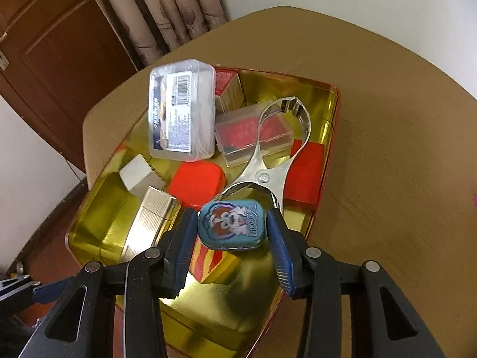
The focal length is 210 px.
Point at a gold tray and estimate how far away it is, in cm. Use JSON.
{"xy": [215, 324], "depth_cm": 12.6}
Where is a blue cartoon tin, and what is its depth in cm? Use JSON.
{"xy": [227, 224], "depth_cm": 10.8}
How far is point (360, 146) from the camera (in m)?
0.181
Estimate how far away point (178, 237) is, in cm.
9.0
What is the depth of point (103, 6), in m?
0.467
